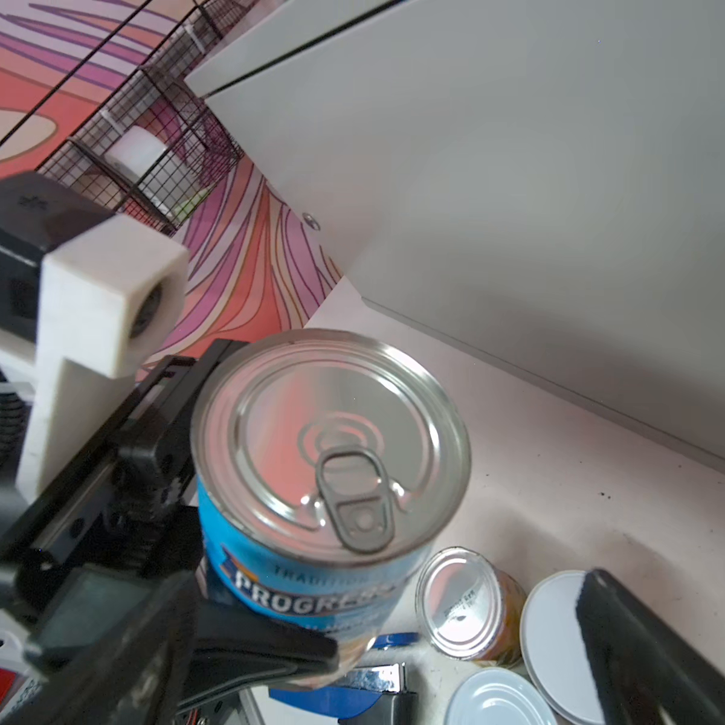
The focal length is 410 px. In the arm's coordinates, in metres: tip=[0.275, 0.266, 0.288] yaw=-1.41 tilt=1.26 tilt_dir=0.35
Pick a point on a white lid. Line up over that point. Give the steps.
White lid: at (550, 628)
Going straight down, the gripper lands at: (570, 689)
Offset right in the picture ~ -0.003 m
Offset up in the picture ~ 0.029 m
Picture right, in the arm's axes = (cos(yaw), sin(yaw)) = (cos(-1.41), sin(-1.41)) = (0.160, -0.987)
Picture up, in the arm's axes = (-sin(yaw), cos(yaw)) = (0.987, 0.160)
Move = offset right * picture right + offset up * picture up = -0.003 * (0.160, -0.987) + 0.029 * (0.987, 0.160) = (0.028, 0.008) m
Goal = tip + move = (0.275, 0.266) + (0.028, 0.008) = (0.303, 0.274) m
Length of the move = sqrt(0.028**2 + 0.008**2) = 0.029 m
Lined up before moving (within 0.02 m)? 0.029 >= 0.02, so no
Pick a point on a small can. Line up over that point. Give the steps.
Small can: at (332, 451)
Going straight down, the gripper lands at: (570, 689)
Offset right in the picture ~ -0.012 m
Offset up in the picture ~ 0.035 m
Picture right, in the arm's axes = (cos(yaw), sin(yaw)) = (cos(-1.41), sin(-1.41)) = (0.160, -0.987)
Picture up, in the arm's axes = (-sin(yaw), cos(yaw)) = (0.987, 0.160)
Move = offset right * picture right + offset up * picture up = -0.012 * (0.160, -0.987) + 0.035 * (0.987, 0.160) = (0.033, 0.017) m
Goal = tip + move = (0.275, 0.266) + (0.033, 0.017) = (0.308, 0.283) m
Length of the move = sqrt(0.033**2 + 0.017**2) = 0.037 m
Lined up before moving (within 0.02 m)? 0.037 >= 0.02, so no
